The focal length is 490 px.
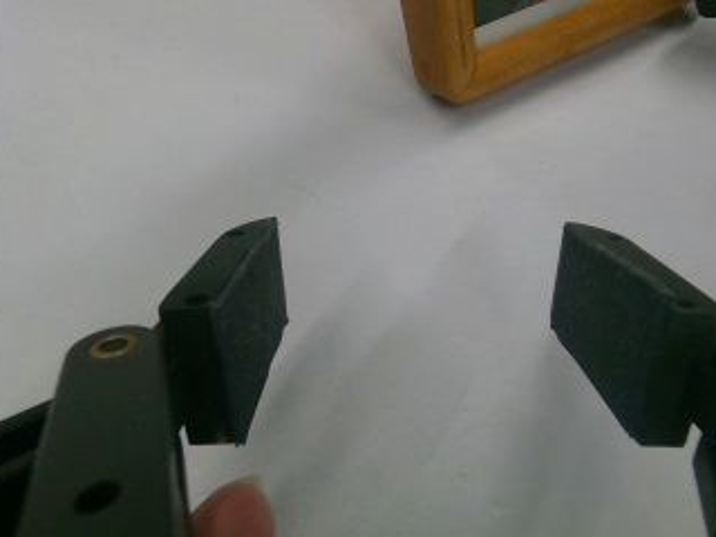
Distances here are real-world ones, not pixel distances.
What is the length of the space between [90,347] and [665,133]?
173 millimetres

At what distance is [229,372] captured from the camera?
7.6 cm

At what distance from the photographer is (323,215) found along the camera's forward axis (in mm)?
145

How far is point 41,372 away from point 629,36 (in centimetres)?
22.0

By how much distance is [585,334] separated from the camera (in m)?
0.088

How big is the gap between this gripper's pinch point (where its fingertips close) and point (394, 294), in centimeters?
2.7

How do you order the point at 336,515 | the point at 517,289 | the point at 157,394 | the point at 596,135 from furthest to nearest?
the point at 596,135, the point at 517,289, the point at 336,515, the point at 157,394

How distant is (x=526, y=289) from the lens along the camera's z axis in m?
0.130

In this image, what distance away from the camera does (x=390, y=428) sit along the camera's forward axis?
11.5 cm

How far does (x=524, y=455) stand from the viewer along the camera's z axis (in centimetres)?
11.1

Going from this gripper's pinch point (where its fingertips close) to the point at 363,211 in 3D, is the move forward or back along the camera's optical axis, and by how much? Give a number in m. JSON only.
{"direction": "forward", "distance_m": 0.037}

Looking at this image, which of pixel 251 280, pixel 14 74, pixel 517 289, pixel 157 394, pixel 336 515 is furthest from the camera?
pixel 14 74

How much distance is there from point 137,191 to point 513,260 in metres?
0.114

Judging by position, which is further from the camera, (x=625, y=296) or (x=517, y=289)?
(x=517, y=289)

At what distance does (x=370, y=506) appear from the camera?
0.107m

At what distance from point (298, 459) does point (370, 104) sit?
11.4 centimetres

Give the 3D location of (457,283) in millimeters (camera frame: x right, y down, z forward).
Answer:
(28, 4, 132)

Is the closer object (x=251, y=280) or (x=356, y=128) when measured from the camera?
(x=251, y=280)

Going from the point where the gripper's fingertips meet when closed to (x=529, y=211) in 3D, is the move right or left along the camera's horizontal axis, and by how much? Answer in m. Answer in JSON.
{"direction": "right", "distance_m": 0.040}

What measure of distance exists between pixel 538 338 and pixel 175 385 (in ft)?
0.290

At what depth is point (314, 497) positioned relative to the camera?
0.109 meters

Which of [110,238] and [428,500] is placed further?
[110,238]

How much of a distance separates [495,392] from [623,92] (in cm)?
11.9

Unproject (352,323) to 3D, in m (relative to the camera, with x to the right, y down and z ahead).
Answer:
(-0.001, 0.014, 0.128)

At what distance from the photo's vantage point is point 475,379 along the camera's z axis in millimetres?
120

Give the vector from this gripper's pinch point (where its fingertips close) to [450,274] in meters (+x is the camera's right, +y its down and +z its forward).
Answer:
(0.015, 0.006, 0.026)

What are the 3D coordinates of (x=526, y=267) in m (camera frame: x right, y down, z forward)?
(0.047, 0.000, 0.133)
